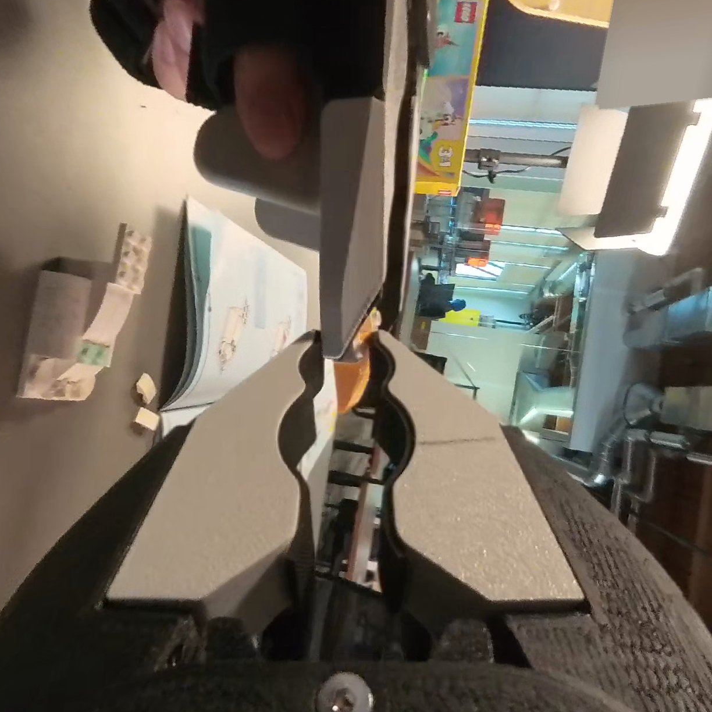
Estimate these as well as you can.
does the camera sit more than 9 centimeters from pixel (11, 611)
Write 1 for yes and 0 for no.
0
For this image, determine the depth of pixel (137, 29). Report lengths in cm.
16.0 centimeters
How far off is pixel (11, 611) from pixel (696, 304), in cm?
449.5 centimeters
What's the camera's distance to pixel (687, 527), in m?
4.045 meters
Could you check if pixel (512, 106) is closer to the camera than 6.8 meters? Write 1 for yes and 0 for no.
1
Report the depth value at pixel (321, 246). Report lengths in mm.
123 millimeters
